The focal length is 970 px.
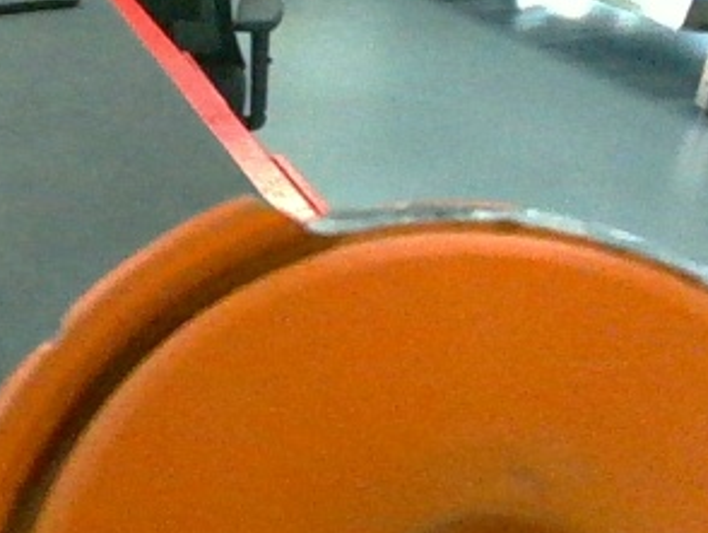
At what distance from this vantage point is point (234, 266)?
7.7cm

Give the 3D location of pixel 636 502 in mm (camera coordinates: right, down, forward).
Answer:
(20, 17, 73)

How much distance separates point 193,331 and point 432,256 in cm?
1.9

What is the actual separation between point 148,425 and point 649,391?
1.45 inches

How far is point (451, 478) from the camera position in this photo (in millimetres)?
73

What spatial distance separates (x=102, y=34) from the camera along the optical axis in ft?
3.239

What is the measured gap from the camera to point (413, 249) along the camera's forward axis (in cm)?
7.5

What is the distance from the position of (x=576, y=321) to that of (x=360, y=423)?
0.059 ft

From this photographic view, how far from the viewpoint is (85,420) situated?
0.236ft

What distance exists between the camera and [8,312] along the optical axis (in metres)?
0.519

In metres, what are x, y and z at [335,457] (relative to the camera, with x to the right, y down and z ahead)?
(-0.001, 0.014, 0.072)

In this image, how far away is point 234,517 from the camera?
0.070 metres

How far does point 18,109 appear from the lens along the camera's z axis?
31.25 inches

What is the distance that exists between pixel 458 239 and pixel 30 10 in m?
1.078

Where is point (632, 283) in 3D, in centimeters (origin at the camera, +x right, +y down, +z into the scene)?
(2.0, 0.1, 7.6)

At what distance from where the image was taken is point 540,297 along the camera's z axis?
75 mm

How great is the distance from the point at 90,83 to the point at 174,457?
33.14 inches
